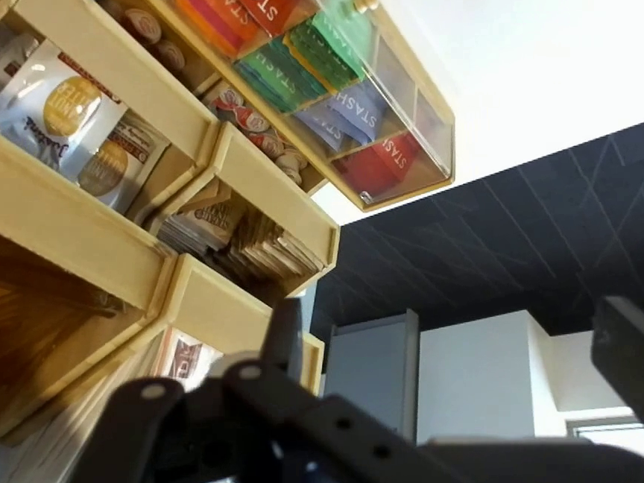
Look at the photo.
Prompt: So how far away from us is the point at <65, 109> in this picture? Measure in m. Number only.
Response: 0.405

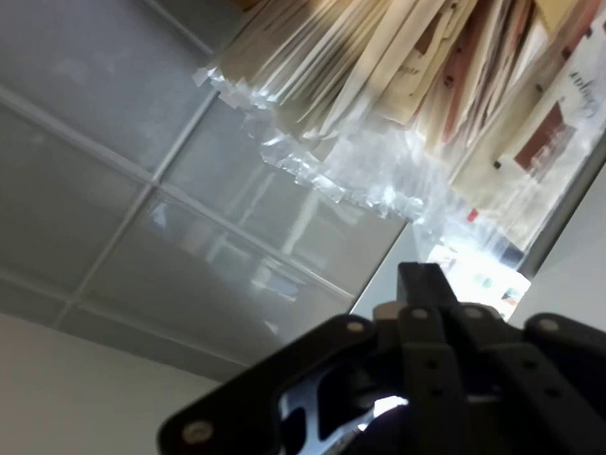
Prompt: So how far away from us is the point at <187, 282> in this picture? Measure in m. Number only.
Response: 0.397

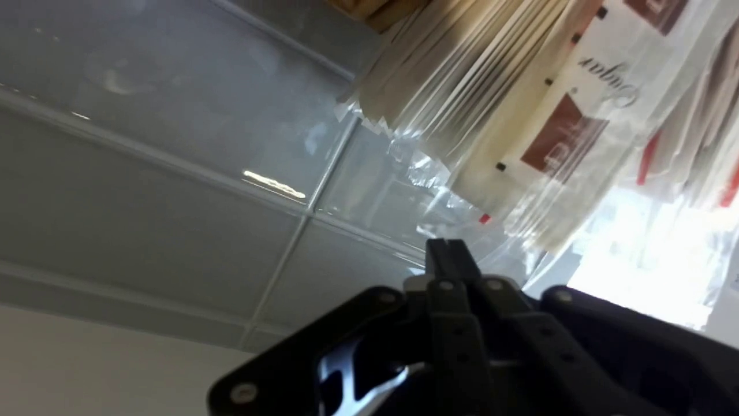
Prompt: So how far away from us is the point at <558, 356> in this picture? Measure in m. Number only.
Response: 0.088

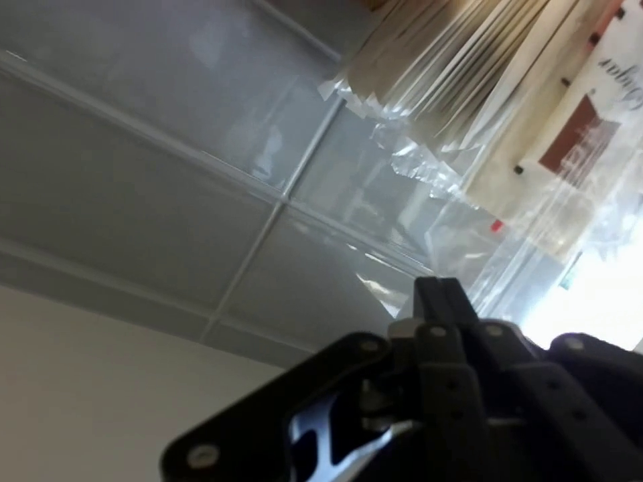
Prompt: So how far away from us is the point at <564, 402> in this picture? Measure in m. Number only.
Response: 0.089

